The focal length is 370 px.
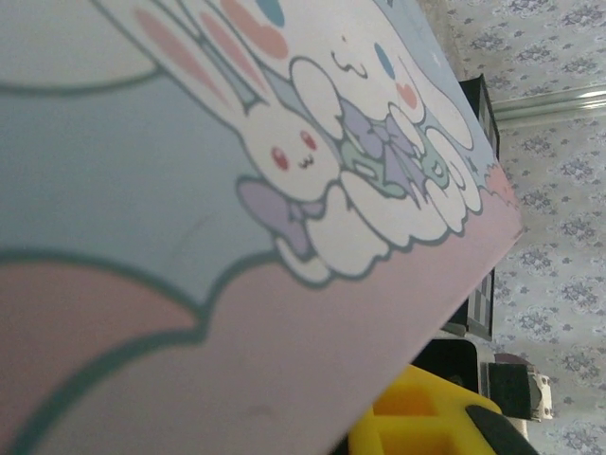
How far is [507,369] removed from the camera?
16.8 centimetres

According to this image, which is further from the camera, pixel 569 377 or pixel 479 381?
pixel 569 377

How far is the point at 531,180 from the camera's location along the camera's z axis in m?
0.722

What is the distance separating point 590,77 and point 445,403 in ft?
2.703

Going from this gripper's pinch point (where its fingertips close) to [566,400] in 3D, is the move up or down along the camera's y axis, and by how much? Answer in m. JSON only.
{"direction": "down", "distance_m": 0.245}

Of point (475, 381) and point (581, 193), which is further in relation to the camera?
point (581, 193)

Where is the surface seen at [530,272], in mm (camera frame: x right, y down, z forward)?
(410, 82, 678)

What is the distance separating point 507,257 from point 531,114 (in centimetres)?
29.6

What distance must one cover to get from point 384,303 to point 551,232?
75.7 centimetres

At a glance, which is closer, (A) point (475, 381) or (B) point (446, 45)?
(A) point (475, 381)

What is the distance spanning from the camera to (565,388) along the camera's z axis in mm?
602

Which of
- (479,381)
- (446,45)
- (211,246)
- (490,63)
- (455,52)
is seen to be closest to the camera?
(211,246)

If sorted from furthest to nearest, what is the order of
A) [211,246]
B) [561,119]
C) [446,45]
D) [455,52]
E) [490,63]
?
[561,119] → [490,63] → [455,52] → [446,45] → [211,246]

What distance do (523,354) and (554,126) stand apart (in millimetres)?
444

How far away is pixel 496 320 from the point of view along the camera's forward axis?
0.684 meters

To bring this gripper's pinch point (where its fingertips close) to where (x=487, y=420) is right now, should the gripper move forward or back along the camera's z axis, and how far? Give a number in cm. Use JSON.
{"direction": "back", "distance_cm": 3.5}

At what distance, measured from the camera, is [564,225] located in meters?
0.670

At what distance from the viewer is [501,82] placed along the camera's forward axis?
0.707m

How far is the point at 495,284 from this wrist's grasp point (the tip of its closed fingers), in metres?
0.710

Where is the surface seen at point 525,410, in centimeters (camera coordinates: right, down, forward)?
(9.7, 8.1, 16.4)

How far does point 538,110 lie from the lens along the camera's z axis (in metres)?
0.732

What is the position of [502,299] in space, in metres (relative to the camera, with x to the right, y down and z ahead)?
(0.364, 0.133, 0.690)

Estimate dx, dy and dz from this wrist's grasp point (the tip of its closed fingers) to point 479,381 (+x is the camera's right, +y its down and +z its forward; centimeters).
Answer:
(7.7, 3.5, 7.5)

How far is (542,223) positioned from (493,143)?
20.2cm

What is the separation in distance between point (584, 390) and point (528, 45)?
0.569 m

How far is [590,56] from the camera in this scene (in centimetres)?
61.5

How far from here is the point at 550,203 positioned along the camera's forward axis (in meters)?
0.693
